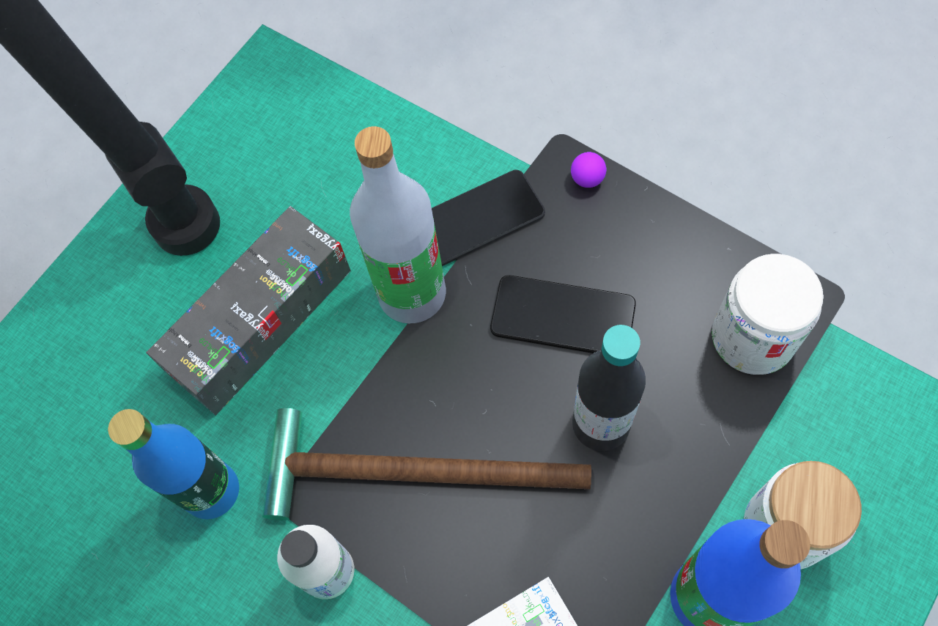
Input: Is the phone @ (558, 313) nearer to the camera than the bottle @ (315, 562), or the other way round?
Output: the bottle
Input: Does the camera see the hammer @ (397, 468) at a greater distance than point (174, 63)? (Y/N)
Output: N
Input: how far away is point (163, 506) from the camera in this shot
I need it in inches.
Output: 39.5 inches
Input: Taking depth into account, what's the distance between point (163, 506) and the hammer @ (397, 468), in inches?
Output: 9.7 inches
Input: Is it point (182, 223) or point (817, 506) that's farther from the camera?
Output: point (182, 223)
Input: I'd like the distance from the camera to point (560, 602). I need it in inches.
Output: 36.5 inches
